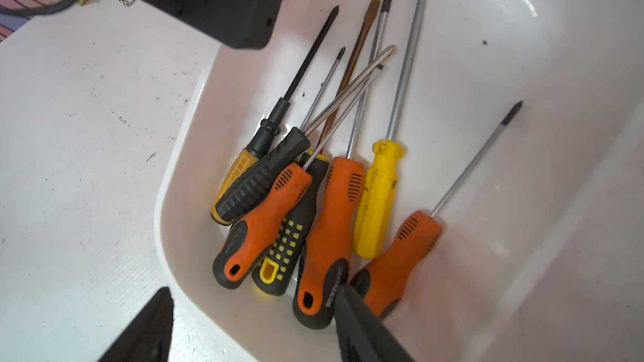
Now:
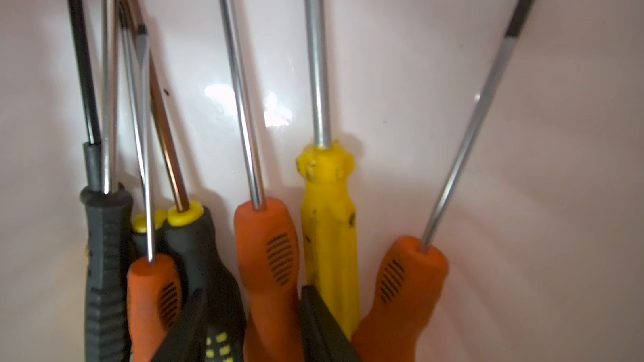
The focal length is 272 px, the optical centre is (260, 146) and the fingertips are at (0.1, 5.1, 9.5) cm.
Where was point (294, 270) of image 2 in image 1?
[358, 196]
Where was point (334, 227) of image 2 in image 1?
[385, 182]
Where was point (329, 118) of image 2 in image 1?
[396, 129]
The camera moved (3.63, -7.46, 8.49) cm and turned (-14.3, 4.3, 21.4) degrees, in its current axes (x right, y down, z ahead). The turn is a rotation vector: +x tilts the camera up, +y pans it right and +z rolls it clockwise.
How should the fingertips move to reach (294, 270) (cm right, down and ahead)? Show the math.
Same point in image 1: (358, 196)
Lens distortion: small
Corrected for the turn = (358, 196) rotated by (14.3, -4.3, -21.4) degrees = (335, 94)
Shift in y = 94 - 270 = -176 px
Pixels from centre = 94 - 146 = -52 px
Depth = (focal length * move down - pixels from centre * move ahead) / shift = (272 * (-7.46) - (-52) * 8.49) / (-176) = (-2029.12 - (-441.48)) / (-176) = -1587.64 / (-176) = 9.0 cm
Right of the camera ~ 1.1 cm
Down from the camera ~ 3.8 cm
Offset = (right, down, depth) - fingertips = (1.1, 3.8, 9.0) - (0.1, 5.1, 9.5) = (1.0, -1.3, -0.5) cm
Between the fingers? maybe
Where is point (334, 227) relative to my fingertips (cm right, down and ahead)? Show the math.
Same point in image 1: (385, 182)
Lens distortion: small
Corrected for the turn = (385, 182) rotated by (14.3, -4.3, -21.4) degrees = (355, 71)
Shift in y = 71 - 227 = -156 px
Pixels from centre = 71 - 146 = -75 px
Depth = (focal length * move down - pixels from centre * move ahead) / shift = (272 * (-7.46) - (-75) * 8.49) / (-156) = (-2029.12 - (-636.75)) / (-156) = -1392.37 / (-156) = 8.9 cm
Right of the camera ~ 2.5 cm
Down from the camera ~ 2.5 cm
Offset = (right, down, depth) - fingertips = (2.5, 2.5, 8.9) - (0.1, 5.1, 9.5) = (2.4, -2.6, -0.6) cm
Between the fingers? no
